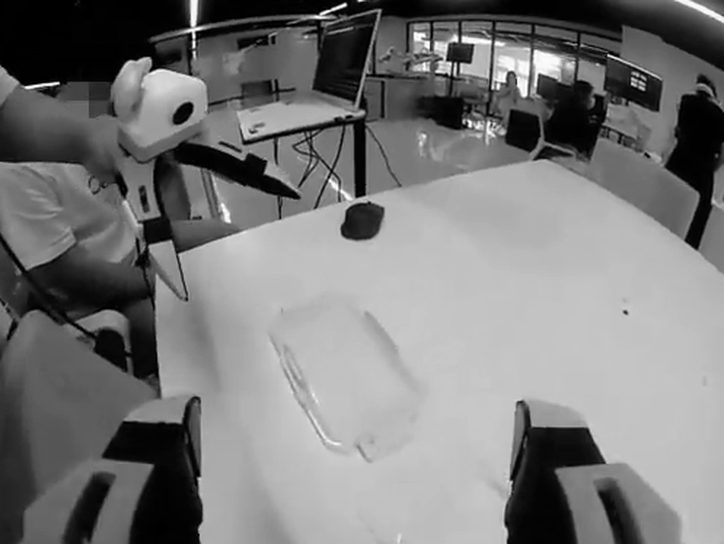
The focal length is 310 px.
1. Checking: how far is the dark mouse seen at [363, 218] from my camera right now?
The z-distance from the camera to the dark mouse seen at [363, 218] is 0.494 meters.
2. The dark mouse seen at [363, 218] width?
The width across the dark mouse seen at [363, 218] works out to 0.065 meters.
